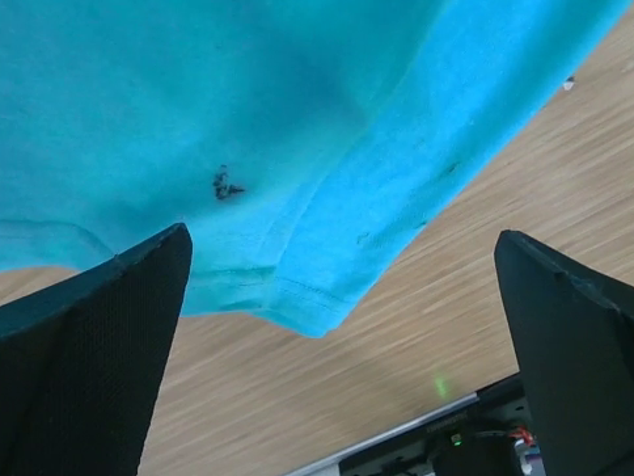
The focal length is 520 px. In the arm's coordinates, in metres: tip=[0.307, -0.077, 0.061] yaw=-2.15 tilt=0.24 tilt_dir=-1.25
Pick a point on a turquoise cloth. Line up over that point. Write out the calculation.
Turquoise cloth: at (274, 53)
Where the gripper would land: (327, 137)
Offset right in the image ~ -0.015 m
Offset up in the image ~ 0.034 m
Image right, in the arm's axes = (cos(yaw), sin(yaw)) = (cos(-2.15), sin(-2.15)) = (-0.547, -0.837)
Image up, in the arm's axes = (-sin(yaw), cos(yaw)) = (0.837, -0.547)
Move = offset right * image right + offset up * image up = -0.015 * (-0.547, -0.837) + 0.034 * (0.837, -0.547) = (0.037, -0.006) m
Target = tip + move = (0.307, -0.077) + (0.037, -0.006) = (0.344, -0.083) m
Distance to move = sqrt(0.037**2 + (-0.006)**2) = 0.037 m
Lined up before the move (within 0.02 m)? 0.037 >= 0.02, so no
